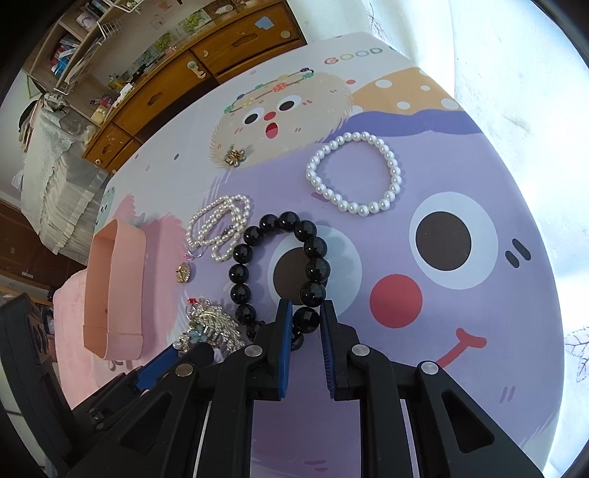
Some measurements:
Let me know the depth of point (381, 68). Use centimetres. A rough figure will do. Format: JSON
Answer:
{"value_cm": 19}
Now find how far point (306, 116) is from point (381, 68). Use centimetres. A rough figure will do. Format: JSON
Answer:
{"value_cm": 12}
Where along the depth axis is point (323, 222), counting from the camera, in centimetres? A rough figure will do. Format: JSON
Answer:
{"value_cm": 16}
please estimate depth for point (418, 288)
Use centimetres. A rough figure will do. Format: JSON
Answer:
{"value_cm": 13}
